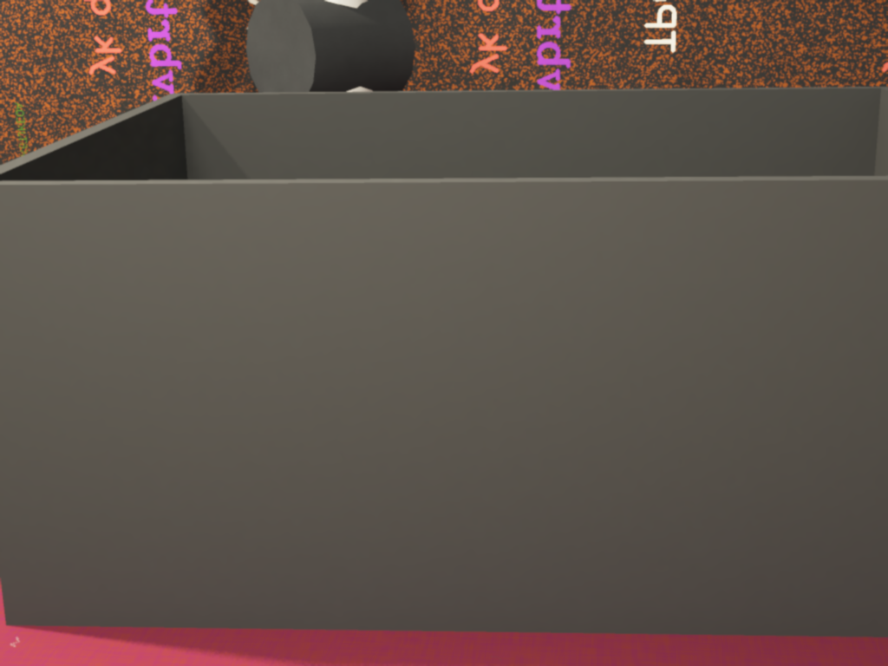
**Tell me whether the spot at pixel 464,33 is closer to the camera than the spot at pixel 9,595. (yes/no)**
no

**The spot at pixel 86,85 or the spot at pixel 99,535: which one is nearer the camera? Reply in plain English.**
In this photo, of the spot at pixel 86,85 and the spot at pixel 99,535, the one closer to the camera is the spot at pixel 99,535.

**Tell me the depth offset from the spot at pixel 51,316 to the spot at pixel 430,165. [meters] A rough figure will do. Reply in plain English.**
The camera's distance to the spot at pixel 430,165 is greater than its distance to the spot at pixel 51,316 by 0.27 m.

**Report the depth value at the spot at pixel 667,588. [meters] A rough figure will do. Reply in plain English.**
Measured from the camera, the spot at pixel 667,588 is 0.48 m away.

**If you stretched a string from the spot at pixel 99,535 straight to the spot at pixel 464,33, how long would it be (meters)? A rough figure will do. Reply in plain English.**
The distance of the spot at pixel 99,535 from the spot at pixel 464,33 is about 0.75 m.

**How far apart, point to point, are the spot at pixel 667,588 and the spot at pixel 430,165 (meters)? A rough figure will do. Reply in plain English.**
Going straight from the spot at pixel 667,588 to the spot at pixel 430,165 covers 0.33 m.

